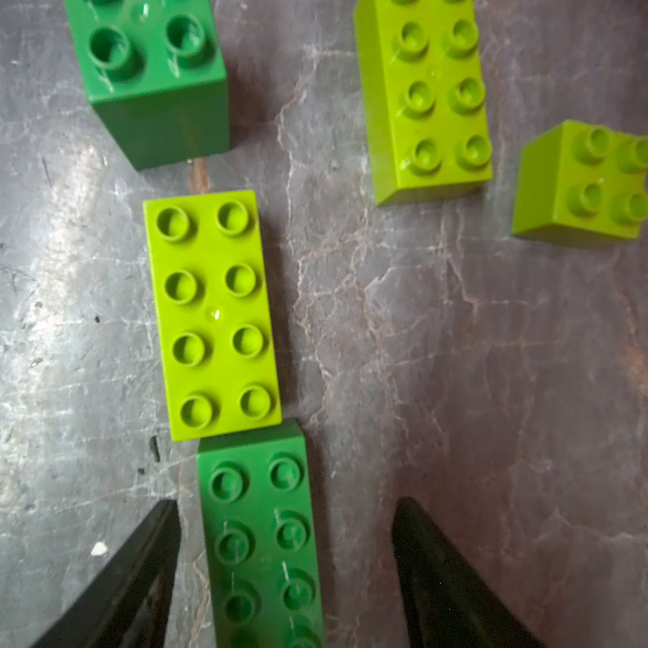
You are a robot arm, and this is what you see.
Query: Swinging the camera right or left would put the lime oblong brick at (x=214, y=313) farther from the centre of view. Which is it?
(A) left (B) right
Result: (B) right
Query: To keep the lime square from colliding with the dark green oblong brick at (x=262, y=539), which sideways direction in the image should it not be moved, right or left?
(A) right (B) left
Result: (B) left
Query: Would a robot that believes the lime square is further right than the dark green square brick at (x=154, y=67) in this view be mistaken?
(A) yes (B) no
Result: (B) no
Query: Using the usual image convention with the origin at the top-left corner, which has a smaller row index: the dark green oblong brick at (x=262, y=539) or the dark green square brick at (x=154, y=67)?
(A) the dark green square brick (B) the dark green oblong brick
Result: (A) the dark green square brick
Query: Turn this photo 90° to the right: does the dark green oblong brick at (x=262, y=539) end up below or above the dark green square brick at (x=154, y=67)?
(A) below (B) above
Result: (A) below
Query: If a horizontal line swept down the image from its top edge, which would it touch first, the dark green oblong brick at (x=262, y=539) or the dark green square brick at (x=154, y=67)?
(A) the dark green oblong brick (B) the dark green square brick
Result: (B) the dark green square brick
